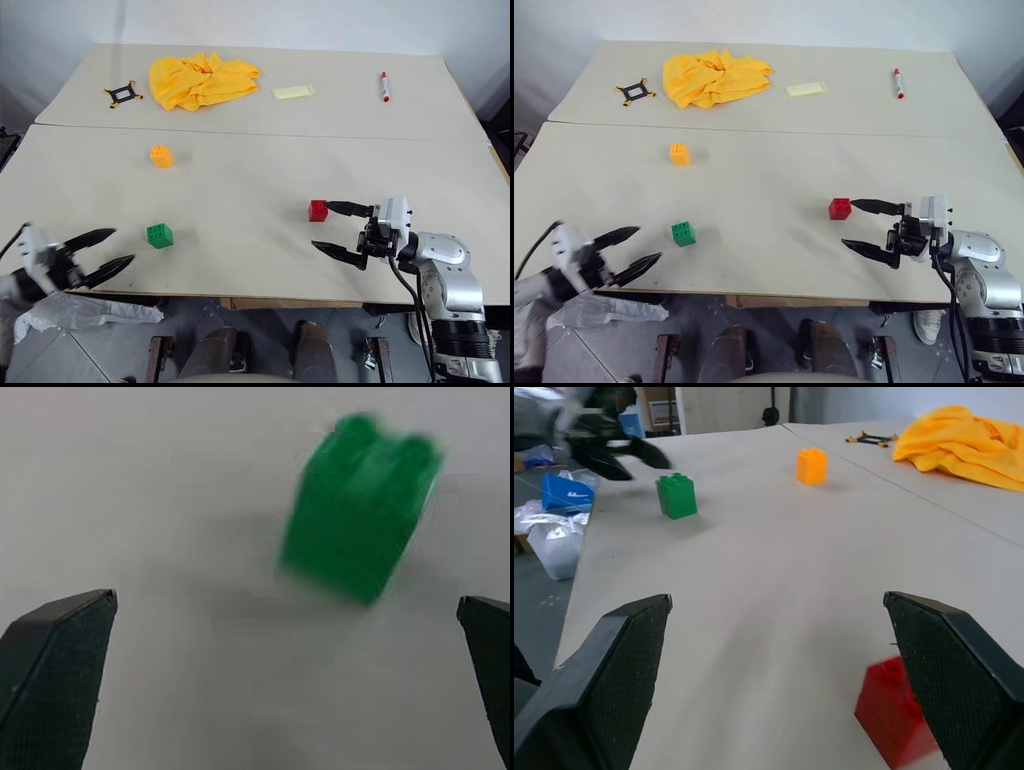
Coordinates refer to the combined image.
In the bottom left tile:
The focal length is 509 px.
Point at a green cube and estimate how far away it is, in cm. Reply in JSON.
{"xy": [359, 504], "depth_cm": 13.0}
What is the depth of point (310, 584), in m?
0.15
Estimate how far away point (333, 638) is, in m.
0.14
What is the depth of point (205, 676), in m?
0.12
